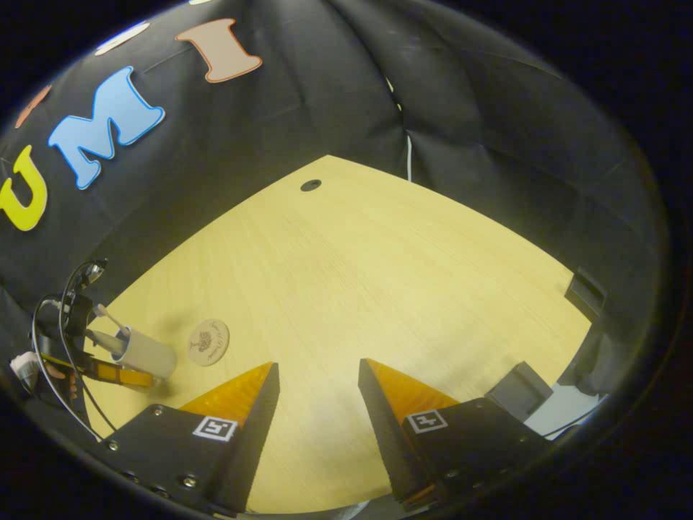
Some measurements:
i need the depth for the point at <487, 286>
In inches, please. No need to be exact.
I'd say 11 inches.

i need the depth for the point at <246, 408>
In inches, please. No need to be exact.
I'd say 3 inches.

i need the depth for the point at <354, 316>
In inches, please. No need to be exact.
I'd say 11 inches.

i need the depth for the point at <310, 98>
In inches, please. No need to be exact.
I'd say 19 inches.

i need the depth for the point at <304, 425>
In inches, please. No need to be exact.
I'd say 8 inches.

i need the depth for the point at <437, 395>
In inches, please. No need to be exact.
I'd say 4 inches.

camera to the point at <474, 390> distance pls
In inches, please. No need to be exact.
I'd say 7 inches.

